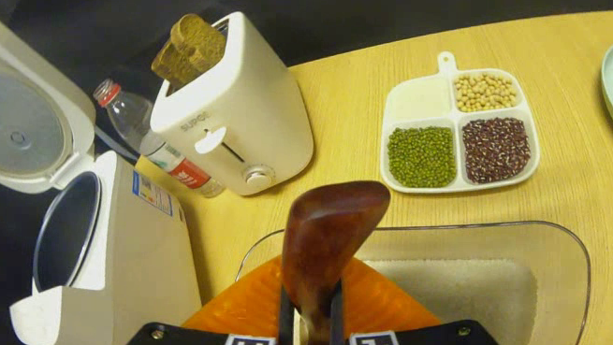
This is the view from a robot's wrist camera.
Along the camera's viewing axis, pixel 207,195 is 0.43 m out.
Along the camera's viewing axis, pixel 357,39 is 0.54 m out.
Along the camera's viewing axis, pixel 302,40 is 0.55 m out.
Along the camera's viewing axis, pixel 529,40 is 0.30 m out.
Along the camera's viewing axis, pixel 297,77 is 0.52 m out.
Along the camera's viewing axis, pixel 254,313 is 0.10 m out.
